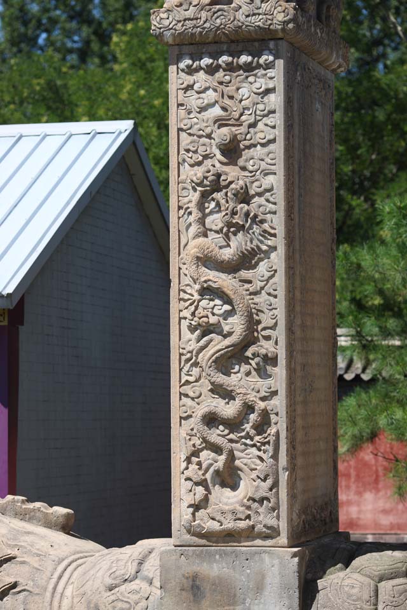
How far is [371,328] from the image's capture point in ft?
67.3

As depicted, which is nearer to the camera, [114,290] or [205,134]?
[205,134]

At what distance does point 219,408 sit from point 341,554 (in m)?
1.09

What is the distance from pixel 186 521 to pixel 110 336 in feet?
37.7

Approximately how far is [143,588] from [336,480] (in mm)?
2077

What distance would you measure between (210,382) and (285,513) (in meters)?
0.84

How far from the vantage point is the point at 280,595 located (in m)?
11.6

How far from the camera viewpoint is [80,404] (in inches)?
869

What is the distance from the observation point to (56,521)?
13.7m

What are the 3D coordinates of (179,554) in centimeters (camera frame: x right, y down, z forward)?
(-13, 133, 1198)

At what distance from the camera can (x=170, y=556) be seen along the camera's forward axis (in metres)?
12.0

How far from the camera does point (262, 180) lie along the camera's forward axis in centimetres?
1217

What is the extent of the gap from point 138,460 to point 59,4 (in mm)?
39253

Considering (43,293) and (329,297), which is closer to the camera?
(329,297)

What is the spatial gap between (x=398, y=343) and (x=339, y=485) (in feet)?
28.5

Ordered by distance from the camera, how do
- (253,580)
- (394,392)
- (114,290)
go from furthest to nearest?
(114,290) → (394,392) → (253,580)

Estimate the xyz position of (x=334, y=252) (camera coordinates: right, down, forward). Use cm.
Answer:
(81, -32, 1385)

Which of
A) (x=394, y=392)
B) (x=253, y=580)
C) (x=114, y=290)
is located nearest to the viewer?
(x=253, y=580)

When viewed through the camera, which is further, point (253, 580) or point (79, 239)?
point (79, 239)

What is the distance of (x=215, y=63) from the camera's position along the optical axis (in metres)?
12.4

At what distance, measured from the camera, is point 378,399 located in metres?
20.1

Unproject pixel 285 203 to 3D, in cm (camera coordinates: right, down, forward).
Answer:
(44, -55, 1207)

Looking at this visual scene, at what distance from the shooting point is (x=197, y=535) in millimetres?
12039
